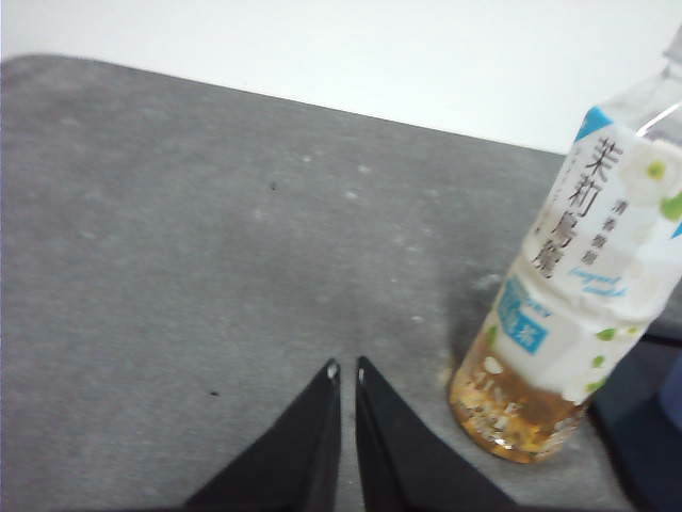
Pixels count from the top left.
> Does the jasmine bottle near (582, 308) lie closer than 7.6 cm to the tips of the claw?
Nope
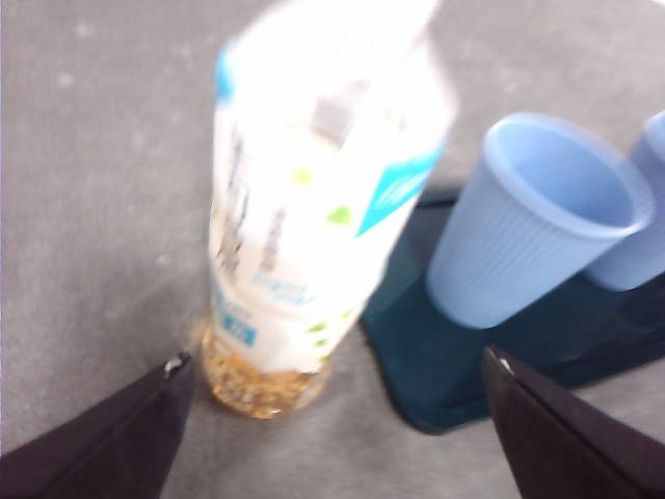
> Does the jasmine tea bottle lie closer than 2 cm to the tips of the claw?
Nope
